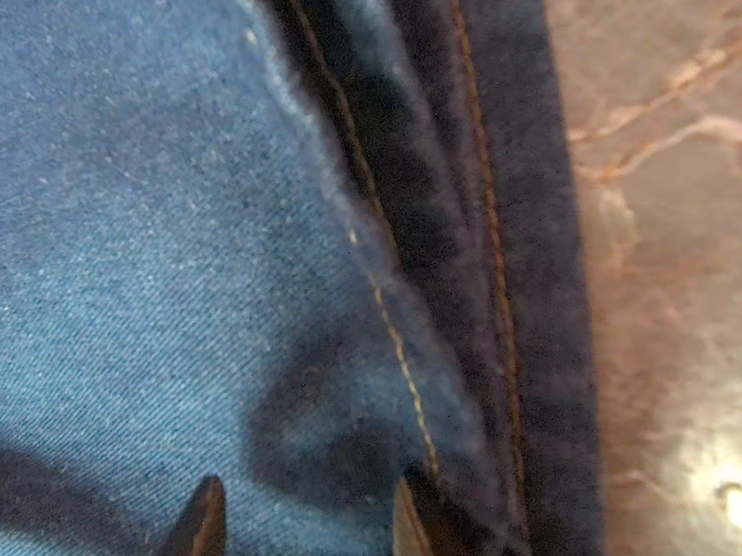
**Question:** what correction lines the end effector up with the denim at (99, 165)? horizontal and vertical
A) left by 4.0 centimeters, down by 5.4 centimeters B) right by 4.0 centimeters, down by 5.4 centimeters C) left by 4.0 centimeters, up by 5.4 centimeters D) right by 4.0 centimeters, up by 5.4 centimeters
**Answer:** C)

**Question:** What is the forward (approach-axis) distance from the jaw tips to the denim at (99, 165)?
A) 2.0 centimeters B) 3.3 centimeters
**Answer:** B)

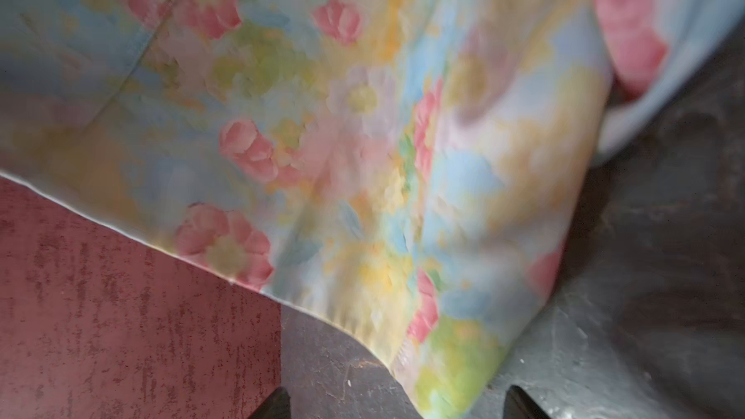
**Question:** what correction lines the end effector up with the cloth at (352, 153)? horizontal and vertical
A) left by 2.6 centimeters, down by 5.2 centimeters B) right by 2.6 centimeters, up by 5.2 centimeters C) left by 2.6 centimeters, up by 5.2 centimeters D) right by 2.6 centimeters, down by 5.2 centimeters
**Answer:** C)

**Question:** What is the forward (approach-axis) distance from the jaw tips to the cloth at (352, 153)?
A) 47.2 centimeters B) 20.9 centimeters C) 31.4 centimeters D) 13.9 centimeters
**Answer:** D)

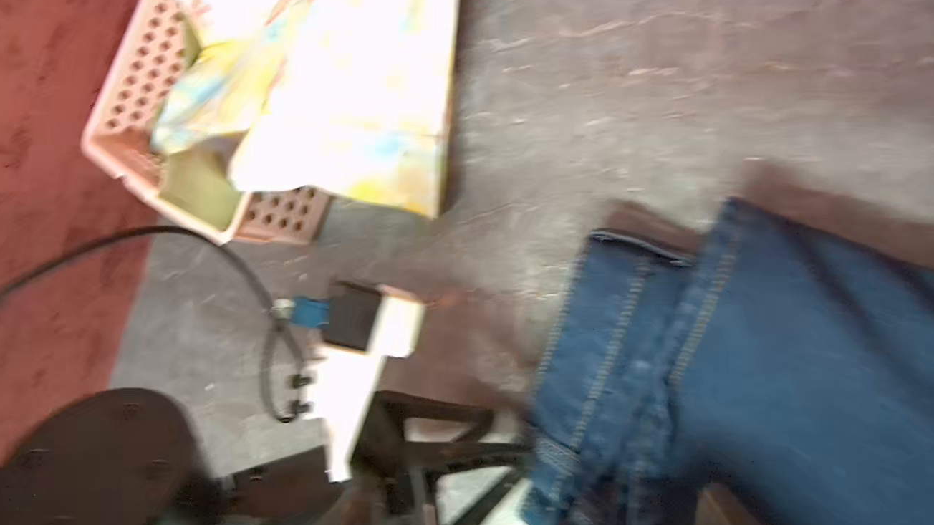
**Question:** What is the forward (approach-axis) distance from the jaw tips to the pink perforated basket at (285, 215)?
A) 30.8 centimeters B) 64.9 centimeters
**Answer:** A)

